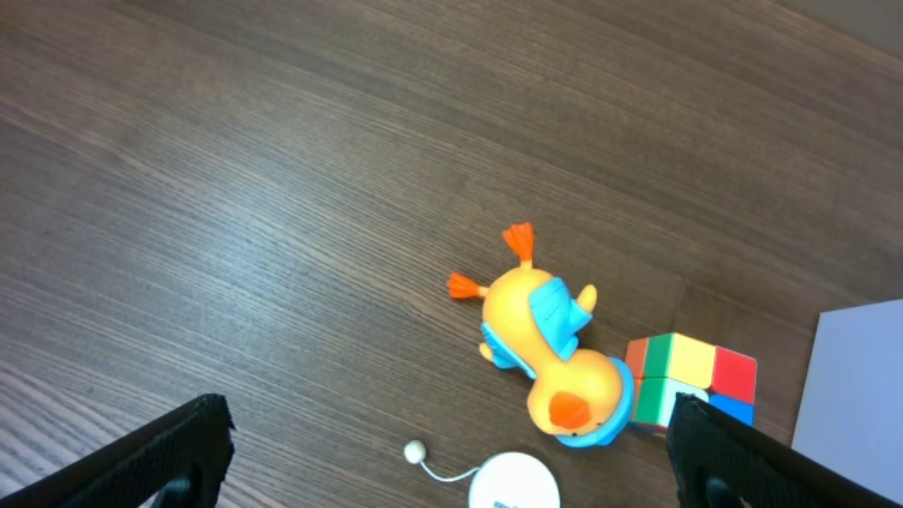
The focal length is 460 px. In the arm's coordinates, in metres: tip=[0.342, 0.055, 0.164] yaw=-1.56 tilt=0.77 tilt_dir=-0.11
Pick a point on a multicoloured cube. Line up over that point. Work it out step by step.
Multicoloured cube: pixel (679, 366)
Going straight down, the gripper lands at: (414, 407)
Gap right in the picture ≈ 0.135 m
Gap up in the picture ≈ 0.021 m
Picture right, in the arm's axes = (cos(yaw), sin(yaw)) = (cos(-1.56), sin(-1.56)) = (0.011, -1.000)
Picture up, in the arm's axes = (-sin(yaw), cos(yaw)) = (1.000, 0.011)
Move = gap right * picture right + gap up * picture up = 0.135 * (0.011, -1.000) + 0.021 * (1.000, 0.011) = (0.022, -0.135) m
Goal = tip + move = (0.342, 0.055) + (0.022, -0.135) = (0.364, -0.080) m
Length of the move = sqrt(0.022^2 + (-0.135)^2) = 0.137 m
Lined up before moving (within 0.02 m)? 0.137 >= 0.02, so no
